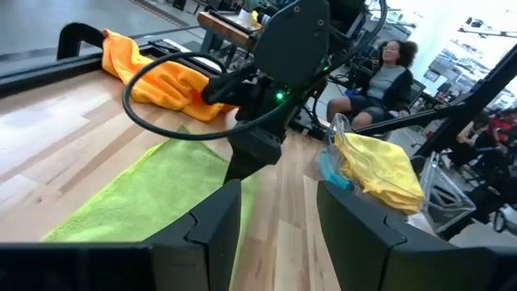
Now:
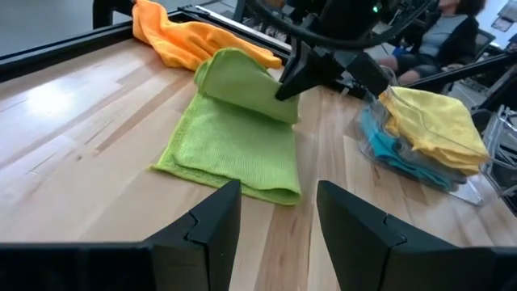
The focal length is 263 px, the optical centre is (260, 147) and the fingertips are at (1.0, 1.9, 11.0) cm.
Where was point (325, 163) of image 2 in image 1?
[287, 202]
